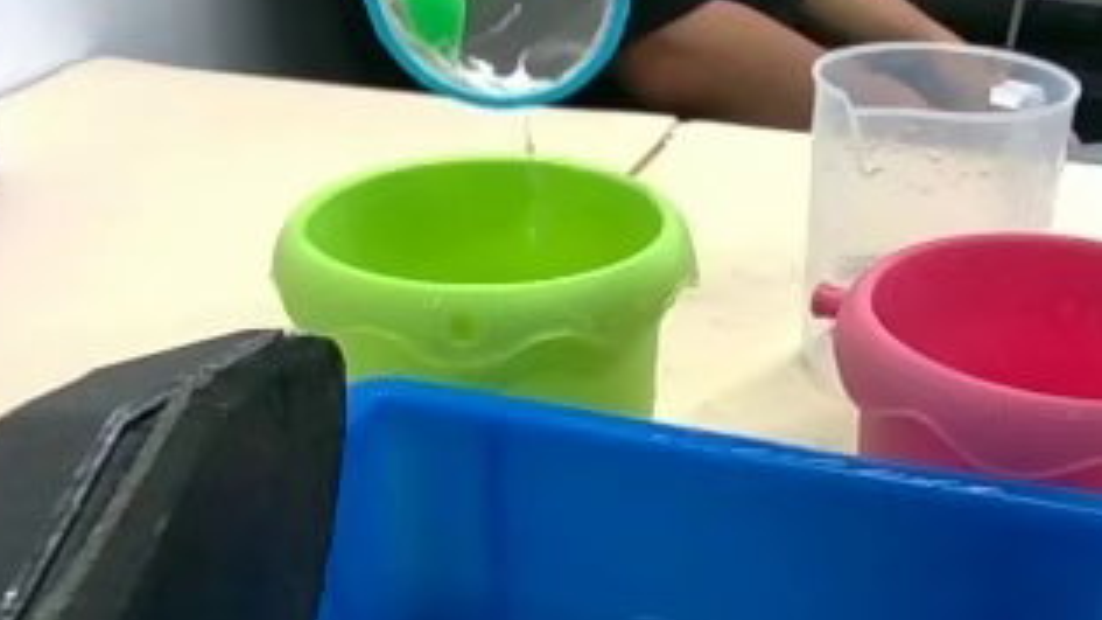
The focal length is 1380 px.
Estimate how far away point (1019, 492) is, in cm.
28.2
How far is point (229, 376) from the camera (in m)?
0.078
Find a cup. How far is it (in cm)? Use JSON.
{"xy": [939, 169], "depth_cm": 40.4}
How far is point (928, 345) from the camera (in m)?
0.371
